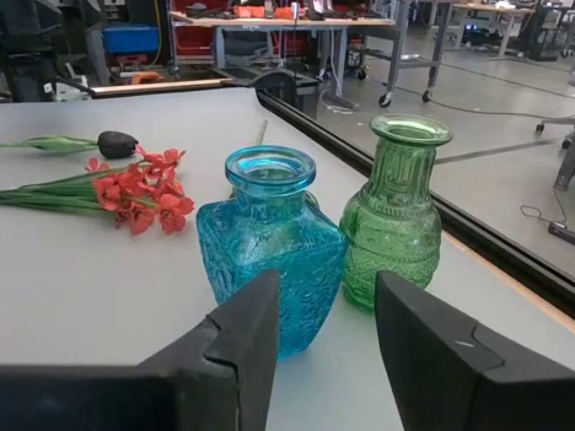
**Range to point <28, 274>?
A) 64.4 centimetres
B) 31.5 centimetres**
B)

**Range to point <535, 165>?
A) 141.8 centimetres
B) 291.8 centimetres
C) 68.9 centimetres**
B)

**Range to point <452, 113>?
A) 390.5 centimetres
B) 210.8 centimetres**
A)

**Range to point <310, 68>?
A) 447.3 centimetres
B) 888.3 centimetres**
A)

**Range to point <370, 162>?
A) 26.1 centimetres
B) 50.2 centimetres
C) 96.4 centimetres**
B)

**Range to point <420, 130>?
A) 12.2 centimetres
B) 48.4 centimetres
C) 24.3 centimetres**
C)

